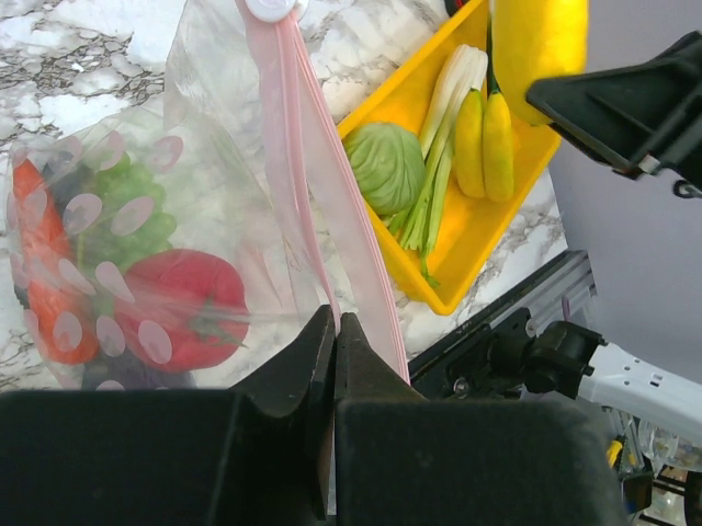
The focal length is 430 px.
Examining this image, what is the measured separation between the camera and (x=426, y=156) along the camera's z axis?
0.546 m

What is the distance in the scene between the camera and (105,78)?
36.0 centimetres

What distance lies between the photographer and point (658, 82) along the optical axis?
0.259 meters

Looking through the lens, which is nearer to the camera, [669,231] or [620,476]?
[669,231]

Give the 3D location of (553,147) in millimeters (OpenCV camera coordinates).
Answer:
(298, -181, 638)

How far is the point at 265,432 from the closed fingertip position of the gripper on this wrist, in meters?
0.105

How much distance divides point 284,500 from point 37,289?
1.044 feet

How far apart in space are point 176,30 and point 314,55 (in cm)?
14.8

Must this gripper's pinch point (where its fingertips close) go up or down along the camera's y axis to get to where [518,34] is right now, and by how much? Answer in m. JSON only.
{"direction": "up", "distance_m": 0.173}

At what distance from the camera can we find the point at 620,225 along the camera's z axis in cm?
72.4

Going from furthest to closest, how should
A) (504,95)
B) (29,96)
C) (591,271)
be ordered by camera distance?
(591,271) > (29,96) > (504,95)

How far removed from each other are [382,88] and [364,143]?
71 mm

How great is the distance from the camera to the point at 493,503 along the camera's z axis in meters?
0.029

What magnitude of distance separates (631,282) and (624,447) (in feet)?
1.183

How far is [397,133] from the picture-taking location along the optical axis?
17.32 inches

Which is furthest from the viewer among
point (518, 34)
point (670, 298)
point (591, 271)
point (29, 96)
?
point (591, 271)

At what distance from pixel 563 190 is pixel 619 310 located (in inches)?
9.75

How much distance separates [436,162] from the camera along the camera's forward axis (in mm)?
541

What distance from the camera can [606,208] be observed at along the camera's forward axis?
0.729m

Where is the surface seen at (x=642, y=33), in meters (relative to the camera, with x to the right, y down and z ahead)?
(0.405, -0.330, 0.597)

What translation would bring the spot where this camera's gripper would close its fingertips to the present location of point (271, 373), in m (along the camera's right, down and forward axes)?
(-0.011, 0.003, -0.061)

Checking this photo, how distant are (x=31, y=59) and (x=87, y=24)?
0.054 meters

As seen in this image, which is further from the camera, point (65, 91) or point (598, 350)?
point (598, 350)

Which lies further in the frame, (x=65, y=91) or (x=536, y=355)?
(x=536, y=355)

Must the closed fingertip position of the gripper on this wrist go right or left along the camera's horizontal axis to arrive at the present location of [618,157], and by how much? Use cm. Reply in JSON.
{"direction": "right", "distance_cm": 17.5}

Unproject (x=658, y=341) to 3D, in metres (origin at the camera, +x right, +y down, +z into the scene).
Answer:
(0.540, 0.130, 0.753)

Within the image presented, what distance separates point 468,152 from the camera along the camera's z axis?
0.528m
